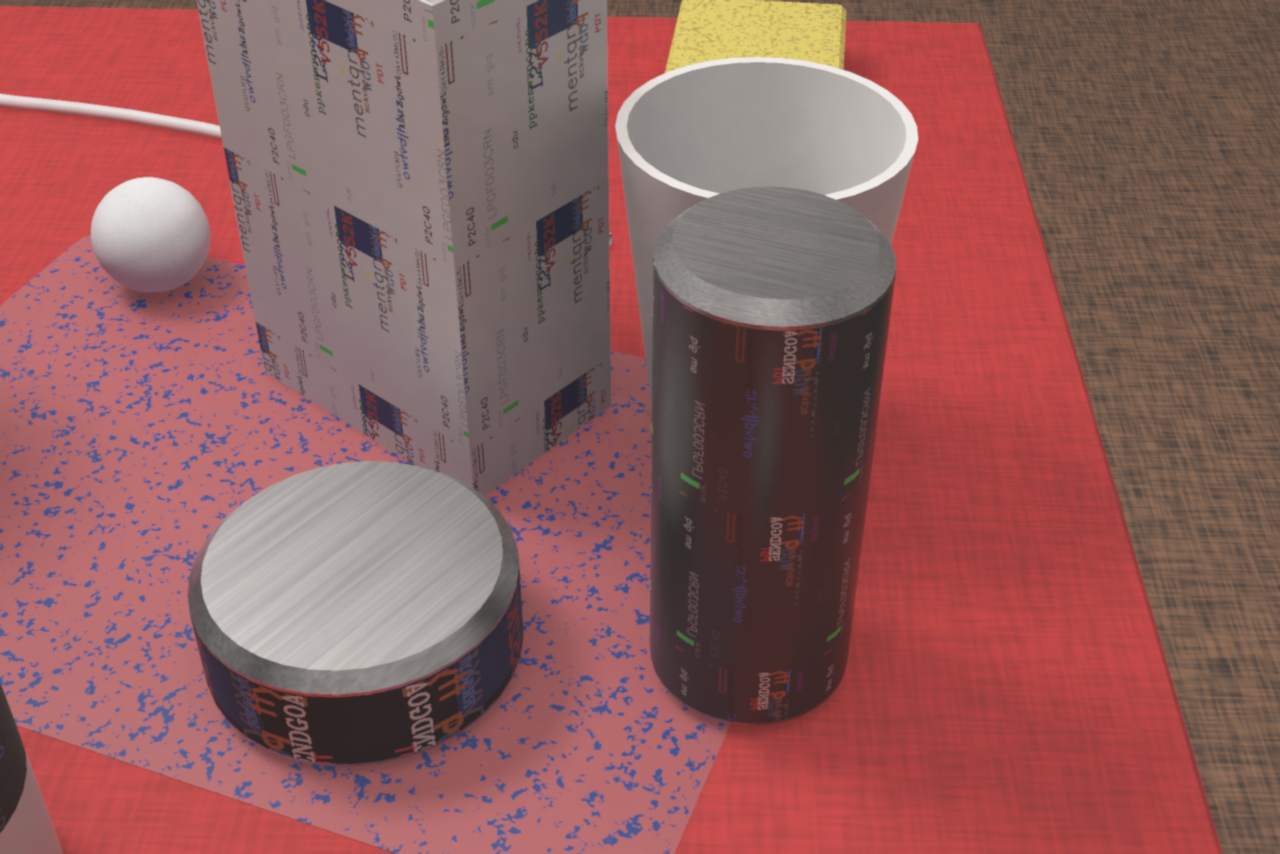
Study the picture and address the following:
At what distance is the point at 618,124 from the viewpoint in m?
0.434

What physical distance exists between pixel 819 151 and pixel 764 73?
0.028 m

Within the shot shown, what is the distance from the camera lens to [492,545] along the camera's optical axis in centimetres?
41.9

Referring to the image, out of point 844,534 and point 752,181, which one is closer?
point 844,534

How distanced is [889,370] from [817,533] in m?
0.173

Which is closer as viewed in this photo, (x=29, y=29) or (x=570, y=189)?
(x=570, y=189)

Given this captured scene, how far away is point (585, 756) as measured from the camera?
1.344 feet

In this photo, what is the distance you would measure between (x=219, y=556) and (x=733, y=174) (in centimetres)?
18.7

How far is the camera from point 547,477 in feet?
1.617

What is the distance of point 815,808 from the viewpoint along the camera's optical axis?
1.305 ft

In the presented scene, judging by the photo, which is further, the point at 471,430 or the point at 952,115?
the point at 952,115

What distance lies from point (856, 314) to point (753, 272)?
0.023m

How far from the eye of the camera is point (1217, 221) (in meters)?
2.200

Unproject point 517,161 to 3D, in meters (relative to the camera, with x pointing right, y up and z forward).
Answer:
(-0.033, 0.071, 0.430)

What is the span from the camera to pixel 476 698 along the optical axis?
408 mm

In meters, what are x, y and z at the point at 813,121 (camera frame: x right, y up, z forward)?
(0.050, 0.089, 0.468)

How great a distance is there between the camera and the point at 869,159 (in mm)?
459
